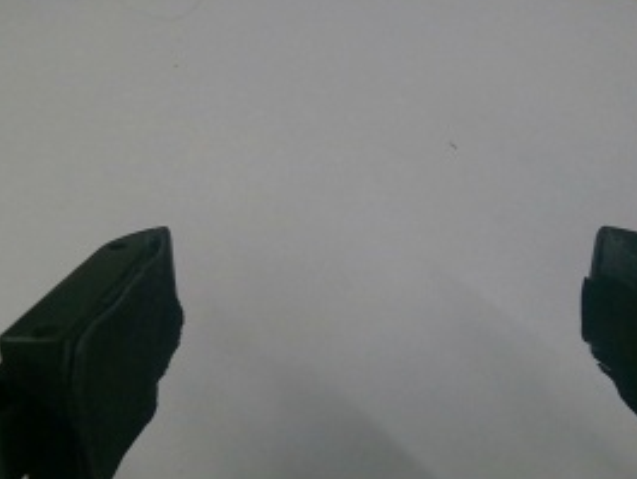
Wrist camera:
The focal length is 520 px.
* **the surface at (635, 395) camera distance:** 8.1 centimetres
* **distance the surface at (597, 150) to the surface at (104, 131):** 19.8 centimetres
* **the surface at (287, 427) to the surface at (102, 424) straight line:** 6.8 centimetres
* **straight-line distance the surface at (99, 167) to the surface at (635, 395):** 16.6 centimetres
* **relative depth the surface at (287, 427) wrt the surface at (143, 278):** 5.0 centimetres
